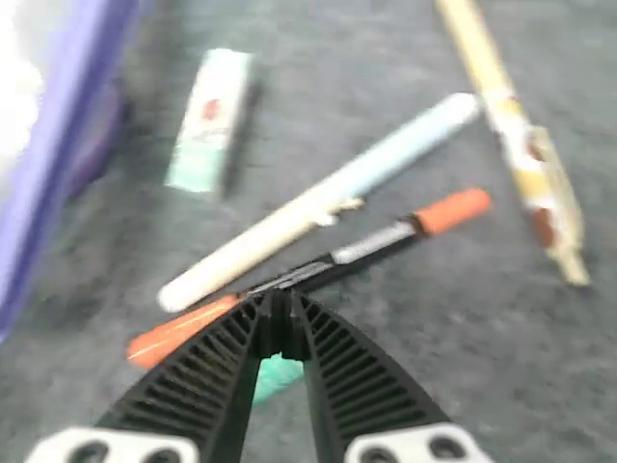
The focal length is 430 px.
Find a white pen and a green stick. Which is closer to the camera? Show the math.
White pen: pixel (318, 206), depth ≈ 16.3 cm
Green stick: pixel (275, 379), depth ≈ 14.1 cm
Compare the depths: 14.1 < 16.3
Closer: green stick
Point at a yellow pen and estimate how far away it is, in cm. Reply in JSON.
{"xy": [511, 135], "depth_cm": 16.6}
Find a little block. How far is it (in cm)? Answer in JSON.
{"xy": [207, 120], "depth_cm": 16.5}
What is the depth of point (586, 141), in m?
0.17
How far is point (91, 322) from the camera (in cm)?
16.5
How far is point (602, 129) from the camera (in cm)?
17.4
